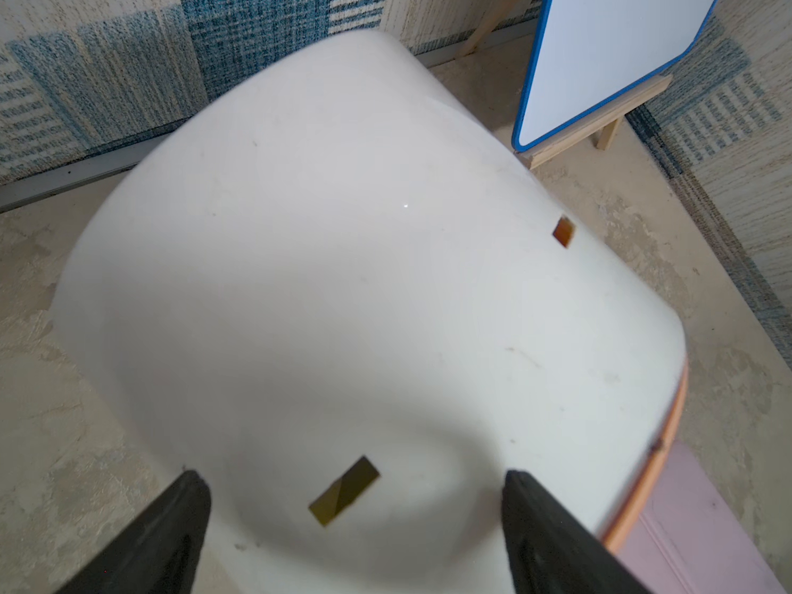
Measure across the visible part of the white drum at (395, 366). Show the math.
Physical span ~ 15.0 cm
Edges: (206, 108), (500, 509)
Span in pixels = sqrt((500 - 206)**2 + (509 - 108)**2) = 497 px
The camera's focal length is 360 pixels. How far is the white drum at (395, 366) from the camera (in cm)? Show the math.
Depth = focal length * physical span / span in pixels = 360 * 15.0 / 497 = 10.9 cm
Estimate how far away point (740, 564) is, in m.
0.33
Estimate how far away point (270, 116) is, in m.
0.12
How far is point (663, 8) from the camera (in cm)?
33.1
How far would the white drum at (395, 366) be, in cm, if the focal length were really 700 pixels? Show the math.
Depth = focal length * physical span / span in pixels = 700 * 15.0 / 497 = 21.1 cm
